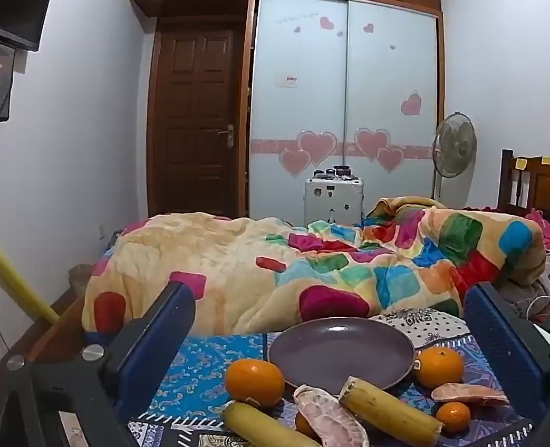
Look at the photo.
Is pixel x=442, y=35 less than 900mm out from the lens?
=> no
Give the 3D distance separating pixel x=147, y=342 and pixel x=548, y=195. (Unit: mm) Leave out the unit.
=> 1783
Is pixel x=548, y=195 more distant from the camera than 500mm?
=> yes
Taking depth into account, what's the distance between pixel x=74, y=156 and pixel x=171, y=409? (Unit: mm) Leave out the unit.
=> 1818
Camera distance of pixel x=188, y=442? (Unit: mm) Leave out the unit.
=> 272
